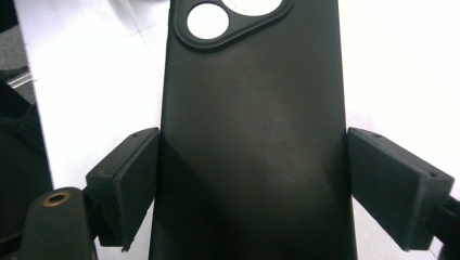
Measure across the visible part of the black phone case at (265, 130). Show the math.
Physical span ≈ 6.7 cm
Edges: (162, 130), (345, 130)
Span in pixels = 345 - 162 = 183 px
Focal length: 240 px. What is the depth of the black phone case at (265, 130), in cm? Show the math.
Distance from the camera = focal length · physical span / span in pixels = 240 · 6.7 / 183 = 8.8 cm
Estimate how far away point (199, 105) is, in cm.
8.5
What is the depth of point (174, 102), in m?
0.086
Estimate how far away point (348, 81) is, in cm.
18.5
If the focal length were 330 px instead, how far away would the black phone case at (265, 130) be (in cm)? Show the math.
Distance from the camera = focal length · physical span / span in pixels = 330 · 6.7 / 183 = 12.1 cm
